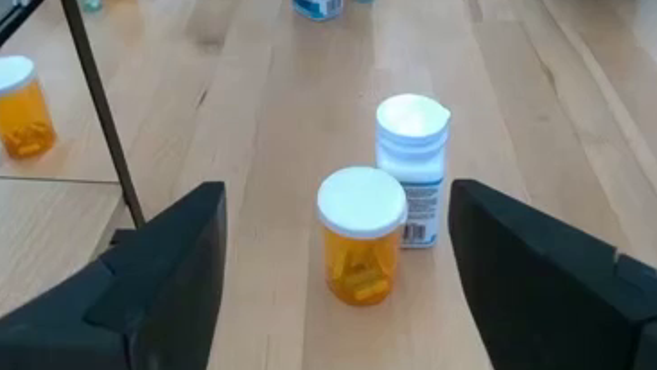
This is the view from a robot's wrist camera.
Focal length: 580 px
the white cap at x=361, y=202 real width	44 mm
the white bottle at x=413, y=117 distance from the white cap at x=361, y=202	59 mm
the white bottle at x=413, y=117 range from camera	318 mm
